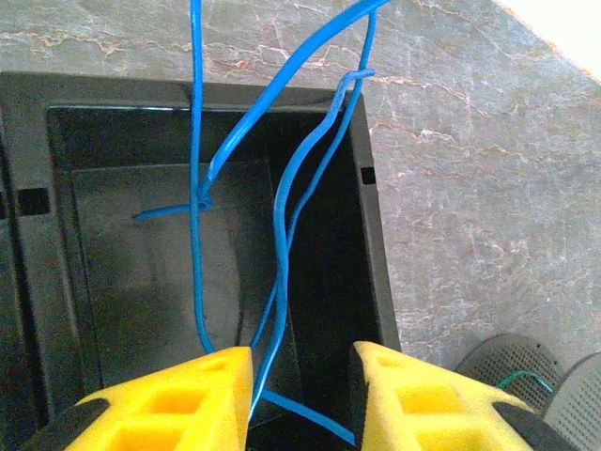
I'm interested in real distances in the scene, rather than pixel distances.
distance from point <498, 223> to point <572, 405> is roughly one hundred forty-three millimetres
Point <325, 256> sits one hundred sixty-seven millimetres from the camera.
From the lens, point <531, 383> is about three hundred thirteen millimetres away.
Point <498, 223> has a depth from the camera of three hundred eleven millimetres.
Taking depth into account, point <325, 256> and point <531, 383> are two hundred sixty-eight millimetres apart.
